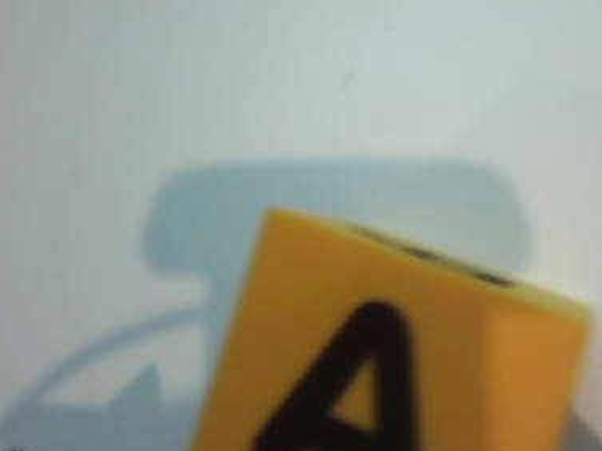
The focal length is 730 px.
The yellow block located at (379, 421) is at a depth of 99 mm.
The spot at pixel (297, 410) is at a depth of 103 mm.
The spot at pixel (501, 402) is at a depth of 94 mm.
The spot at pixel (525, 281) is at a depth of 144 mm.
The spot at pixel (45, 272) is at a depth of 190 mm.
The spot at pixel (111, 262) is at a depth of 183 mm.
